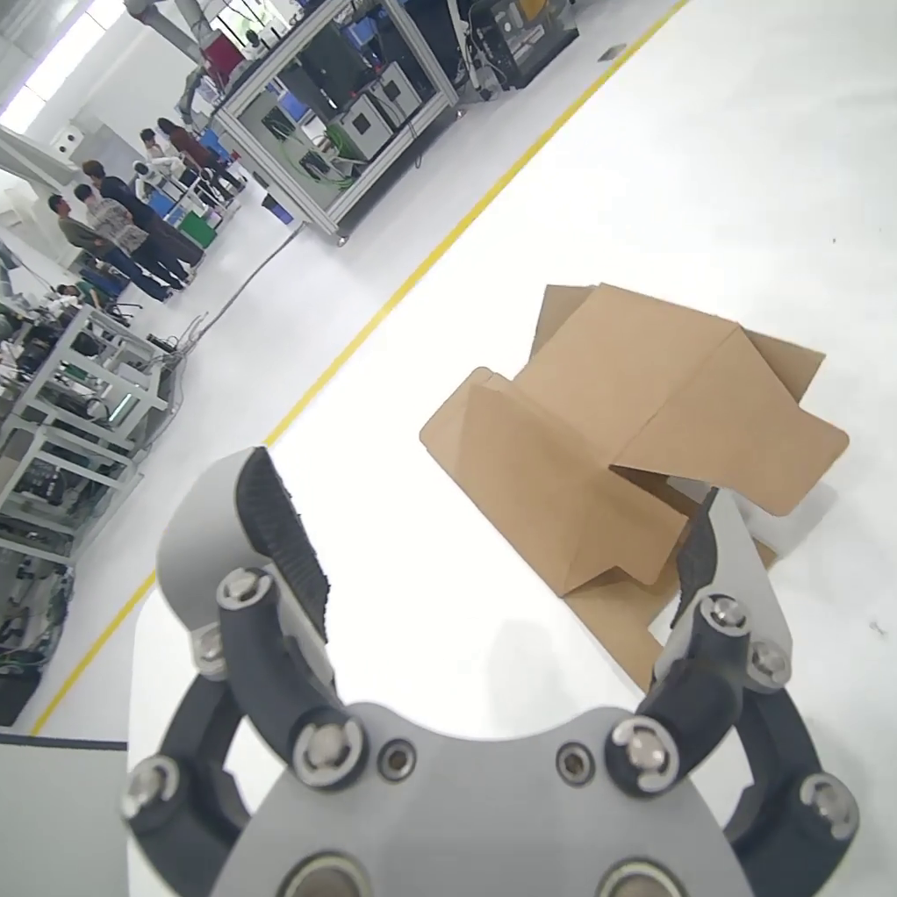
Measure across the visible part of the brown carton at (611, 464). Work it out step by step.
Actual size ≈ 14.2 cm
Edge pixels: (529, 563), (733, 322)
Size in pixels = √((733 - 529)² + (563 - 322)²) = 316 px
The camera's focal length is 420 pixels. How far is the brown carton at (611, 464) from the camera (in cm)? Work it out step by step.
Depth = focal length · actual size / size in pixels = 420 · 14.2 / 316 = 18.9 cm
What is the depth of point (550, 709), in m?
0.189
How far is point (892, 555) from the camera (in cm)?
14.8
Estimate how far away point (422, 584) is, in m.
0.268
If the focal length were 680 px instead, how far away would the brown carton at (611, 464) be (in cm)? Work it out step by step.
Depth = focal length · actual size / size in pixels = 680 · 14.2 / 316 = 30.6 cm
